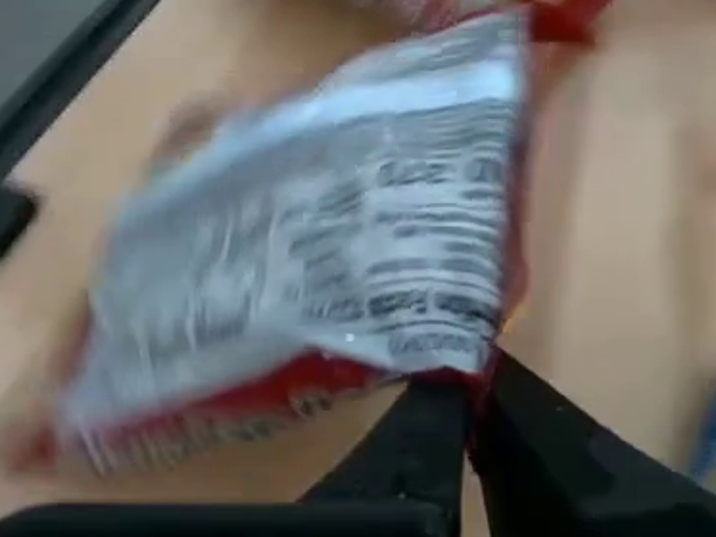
**Question:** How much distance separates the camera from the red-trimmed silver crinkly noodle packet seen at column 310, row 256 in meters?
**Answer:** It's roughly 0.114 metres from the lens.

**Question:** How much distance separates the camera from the spot at column 79, row 236 in meters?
**Answer:** It's roughly 0.199 metres from the lens.

**Question:** How much distance separates the camera from the spot at column 563, row 424 in meters?
**Answer:** It's roughly 0.073 metres from the lens.

**Question:** How much distance separates the camera from the spot at column 242, row 317 in meters?
**Answer:** It's roughly 0.117 metres from the lens.

**Question:** How much distance separates the camera from the spot at column 425, row 93 in meters?
**Answer:** It's roughly 0.122 metres from the lens.

**Question:** How much distance separates the camera from the spot at column 569, row 96 in meters?
**Answer:** It's roughly 0.255 metres from the lens.

